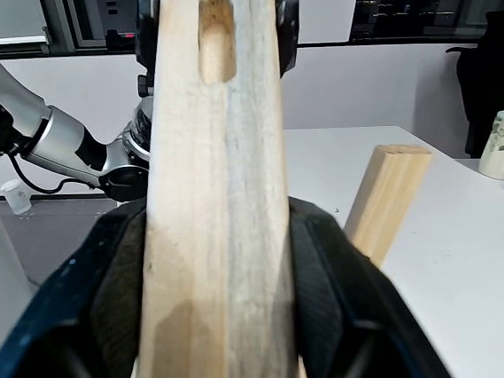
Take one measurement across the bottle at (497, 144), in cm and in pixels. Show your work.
True span ≈ 13.6 cm
Opposite edges: (497, 114), (497, 178)
Span in pixels = 178 − 114 = 64 px
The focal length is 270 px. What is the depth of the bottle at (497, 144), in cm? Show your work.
Depth = focal length × true span / span in pixels = 270 × 13.6 / 64 = 57.4 cm
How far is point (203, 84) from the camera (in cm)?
8.5
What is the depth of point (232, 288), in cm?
6.8
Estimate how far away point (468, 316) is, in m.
0.32
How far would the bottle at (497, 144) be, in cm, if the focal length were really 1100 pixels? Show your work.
Depth = focal length × true span / span in pixels = 1100 × 13.6 / 64 = 233.8 cm
